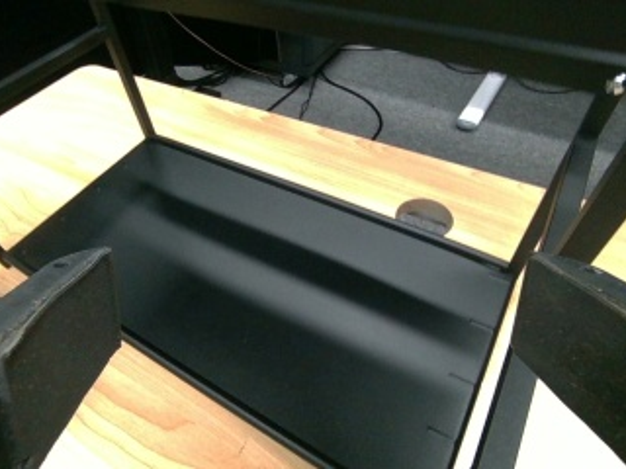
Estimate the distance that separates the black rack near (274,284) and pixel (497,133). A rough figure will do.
~1472 mm.
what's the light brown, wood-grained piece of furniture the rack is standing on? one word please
table
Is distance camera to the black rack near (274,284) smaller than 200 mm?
No.
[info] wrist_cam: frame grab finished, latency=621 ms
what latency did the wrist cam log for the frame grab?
the log gives a latency of 621 ms.
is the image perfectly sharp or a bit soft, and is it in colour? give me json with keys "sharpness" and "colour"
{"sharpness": "a bit soft", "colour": true}
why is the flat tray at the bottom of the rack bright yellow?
it isn't yellow, the tray is black.
